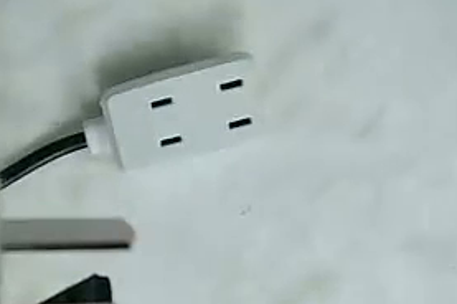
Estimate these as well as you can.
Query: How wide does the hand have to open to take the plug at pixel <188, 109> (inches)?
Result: around 1.1 inches
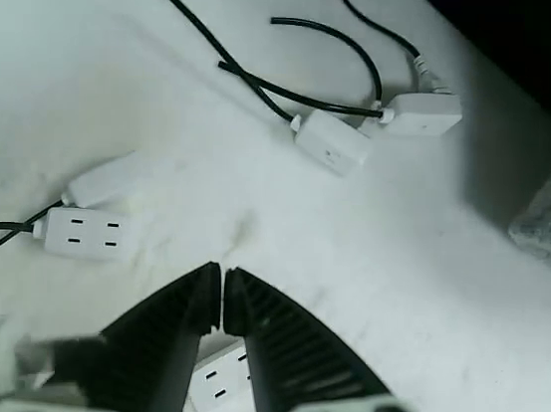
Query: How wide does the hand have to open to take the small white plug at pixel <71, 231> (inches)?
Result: around 1.2 inches
